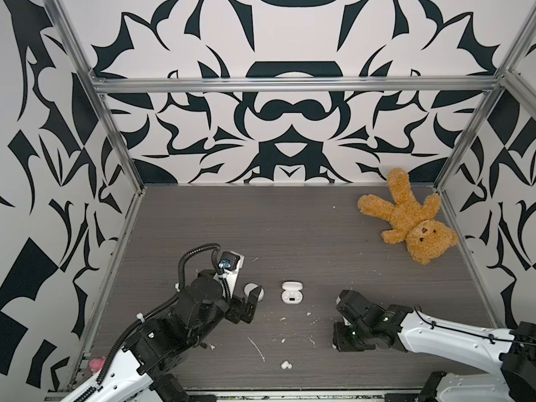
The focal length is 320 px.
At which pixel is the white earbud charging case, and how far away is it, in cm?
(292, 294), 93.8 cm
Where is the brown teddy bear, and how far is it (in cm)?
(428, 241), 98.3 cm
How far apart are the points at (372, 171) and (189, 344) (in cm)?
97.0
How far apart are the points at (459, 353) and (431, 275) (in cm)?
52.2
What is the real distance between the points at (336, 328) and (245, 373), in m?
0.263
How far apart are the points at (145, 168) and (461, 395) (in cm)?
117.5
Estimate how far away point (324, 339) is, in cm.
87.2
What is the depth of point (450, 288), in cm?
97.9
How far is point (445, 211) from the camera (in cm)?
121.7
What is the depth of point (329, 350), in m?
0.859
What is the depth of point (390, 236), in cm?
105.4
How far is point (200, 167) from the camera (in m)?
1.222
